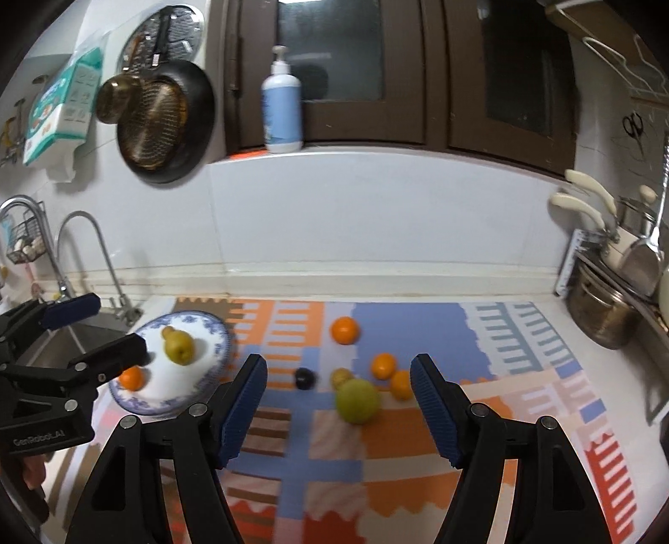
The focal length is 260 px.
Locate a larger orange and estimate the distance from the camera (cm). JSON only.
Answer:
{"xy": [345, 330], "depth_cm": 34.5}

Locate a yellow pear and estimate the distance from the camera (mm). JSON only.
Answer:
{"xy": [178, 345], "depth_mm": 296}

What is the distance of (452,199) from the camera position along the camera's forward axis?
0.39 m

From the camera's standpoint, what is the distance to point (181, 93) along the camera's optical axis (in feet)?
0.89

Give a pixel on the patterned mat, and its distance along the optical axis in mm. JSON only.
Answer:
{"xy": [397, 436], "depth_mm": 227}

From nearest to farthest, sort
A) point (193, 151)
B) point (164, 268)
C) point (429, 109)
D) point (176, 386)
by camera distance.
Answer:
point (176, 386), point (193, 151), point (429, 109), point (164, 268)

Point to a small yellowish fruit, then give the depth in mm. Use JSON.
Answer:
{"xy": [340, 375], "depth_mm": 281}

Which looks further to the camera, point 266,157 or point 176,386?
point 266,157

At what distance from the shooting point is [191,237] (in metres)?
0.44

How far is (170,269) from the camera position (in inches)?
18.41

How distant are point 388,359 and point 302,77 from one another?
47.6 cm

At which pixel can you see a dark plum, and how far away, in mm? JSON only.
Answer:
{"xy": [304, 377], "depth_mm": 282}

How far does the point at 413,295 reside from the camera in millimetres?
459

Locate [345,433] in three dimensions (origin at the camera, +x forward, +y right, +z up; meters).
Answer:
(0.235, 0.011, -0.168)

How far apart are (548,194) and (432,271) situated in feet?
0.96

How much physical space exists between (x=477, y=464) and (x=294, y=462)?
8.77 inches

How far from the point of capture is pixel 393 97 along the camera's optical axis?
37.3 centimetres

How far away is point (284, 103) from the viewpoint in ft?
1.09

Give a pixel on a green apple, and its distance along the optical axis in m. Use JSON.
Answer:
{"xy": [357, 400], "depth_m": 0.233}

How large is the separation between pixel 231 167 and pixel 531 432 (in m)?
0.45

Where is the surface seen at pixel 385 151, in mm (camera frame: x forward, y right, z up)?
(376, 80, 191)

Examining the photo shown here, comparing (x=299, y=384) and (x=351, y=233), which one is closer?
(x=299, y=384)

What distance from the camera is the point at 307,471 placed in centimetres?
19.5
